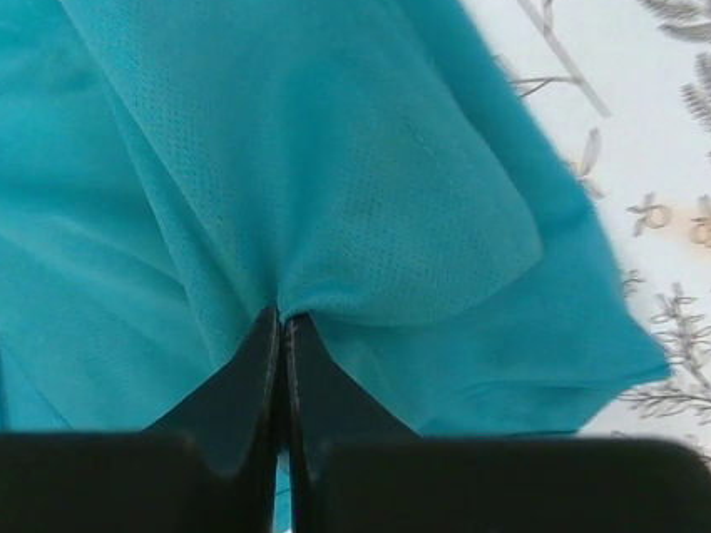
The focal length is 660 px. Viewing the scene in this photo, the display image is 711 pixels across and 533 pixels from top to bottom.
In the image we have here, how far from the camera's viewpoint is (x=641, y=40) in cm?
16.6

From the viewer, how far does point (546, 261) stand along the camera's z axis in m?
0.174

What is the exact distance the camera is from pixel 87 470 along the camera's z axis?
0.032 meters

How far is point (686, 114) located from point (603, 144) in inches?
0.83

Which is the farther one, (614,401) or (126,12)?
(614,401)

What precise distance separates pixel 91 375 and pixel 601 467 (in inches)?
7.24

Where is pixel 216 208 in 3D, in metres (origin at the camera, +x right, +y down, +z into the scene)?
(-0.033, -0.014, 0.154)

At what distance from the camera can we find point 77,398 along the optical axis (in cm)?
19.4

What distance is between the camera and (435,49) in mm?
163

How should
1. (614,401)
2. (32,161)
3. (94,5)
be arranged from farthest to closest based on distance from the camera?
(614,401) → (32,161) → (94,5)

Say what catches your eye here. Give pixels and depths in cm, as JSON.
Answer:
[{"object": "cloth", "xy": [306, 147], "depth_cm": 15.8}]

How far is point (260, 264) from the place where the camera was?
157mm

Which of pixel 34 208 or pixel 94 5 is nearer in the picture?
pixel 94 5

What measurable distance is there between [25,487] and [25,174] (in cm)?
16.7

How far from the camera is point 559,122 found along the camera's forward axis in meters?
0.173

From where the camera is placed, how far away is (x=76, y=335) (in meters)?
0.189

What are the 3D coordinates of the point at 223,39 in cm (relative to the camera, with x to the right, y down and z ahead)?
(-3.2, -5.5, 15.5)

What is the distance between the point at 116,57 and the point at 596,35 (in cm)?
11.8
